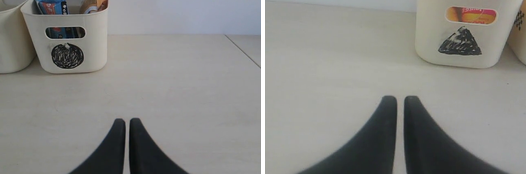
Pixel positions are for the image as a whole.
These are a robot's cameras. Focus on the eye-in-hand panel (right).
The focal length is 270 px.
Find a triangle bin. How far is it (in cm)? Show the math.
Pixel: (429, 15)
Endpoints: (416, 7), (515, 17)
Span in the image = √((515 − 416)² + (17 − 7)²) = 100 px
Real span ≈ 15.9 cm
Distance from the camera = focal length × real span / span in the image = 270 × 15.9 / 100 = 42.9 cm
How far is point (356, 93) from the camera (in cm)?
40.9
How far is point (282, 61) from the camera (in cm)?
46.4
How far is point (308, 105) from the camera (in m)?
0.381
